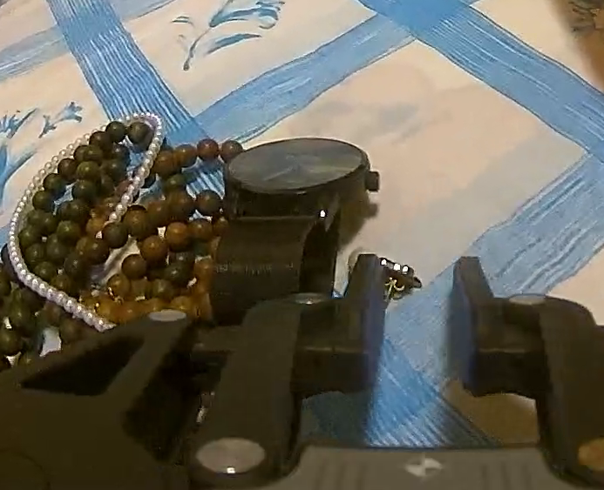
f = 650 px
<question>I want to know how far pixel (519, 285) is from the camera. Answer in m. No need to be exact.</question>
<answer>Approx. 0.17m.</answer>
<question>How far would I have to move to get from pixel (437, 144) to pixel (349, 429) in a straight line? Answer in m. No need to be exact.</question>
<answer>Approx. 0.10m.</answer>
<question>Say how much deeper pixel (437, 144) sits than pixel (598, 291). Answer in m. No need to be exact.</question>
<answer>Approx. 0.04m.</answer>
<question>How far back from the lens is pixel (486, 32)? Answer in m. No need to be exact.</question>
<answer>Approx. 0.24m.</answer>
